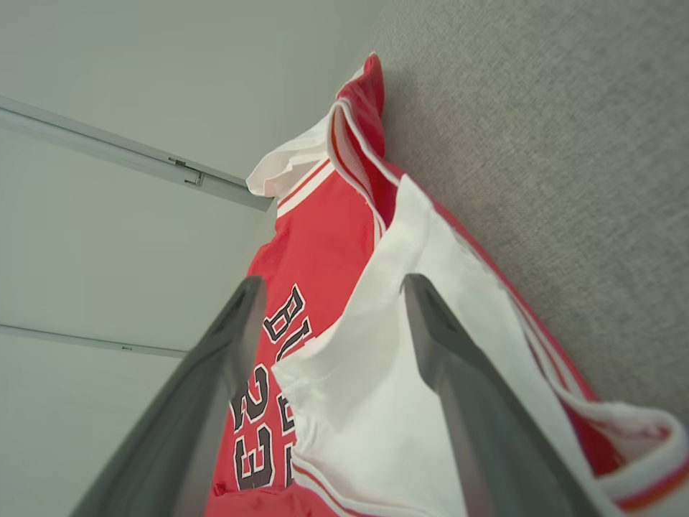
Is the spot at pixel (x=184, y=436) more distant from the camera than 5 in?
No.
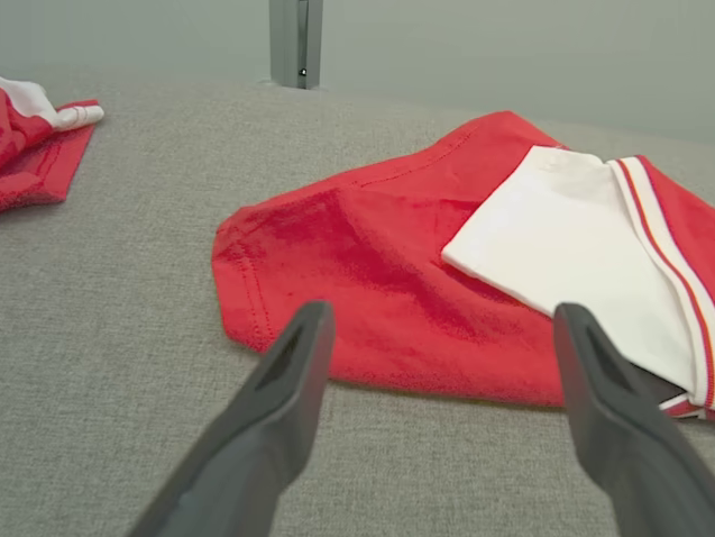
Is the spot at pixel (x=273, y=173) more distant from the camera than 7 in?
Yes.
